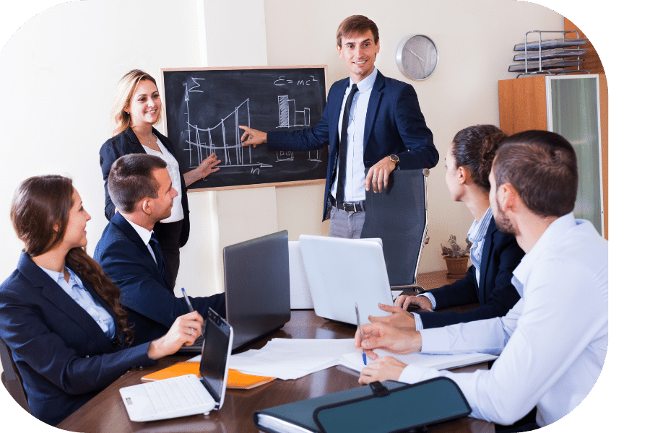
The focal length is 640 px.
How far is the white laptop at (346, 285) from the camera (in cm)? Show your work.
Edges: (307, 279), (388, 279)
True span ~ 25.1 cm
Span in pixels = 388 - 307 = 81 px
Distance from the camera = focal length * true span / span in pixels = 640 * 25.1 / 81 = 198.3 cm
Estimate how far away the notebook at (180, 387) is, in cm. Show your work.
Edges: (131, 421), (233, 328)
True span ~ 31.1 cm
Span in pixels = sqrt((233 - 131)**2 + (421 - 328)**2) = 138 px
Distance from the camera = focal length * true span / span in pixels = 640 * 31.1 / 138 = 144.2 cm
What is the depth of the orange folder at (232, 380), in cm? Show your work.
Edges: (157, 370), (273, 380)
True span ~ 29.0 cm
Span in pixels = sqrt((273 - 157)**2 + (380 - 370)**2) = 116 px
Distance from the camera = focal length * true span / span in pixels = 640 * 29.0 / 116 = 160.0 cm
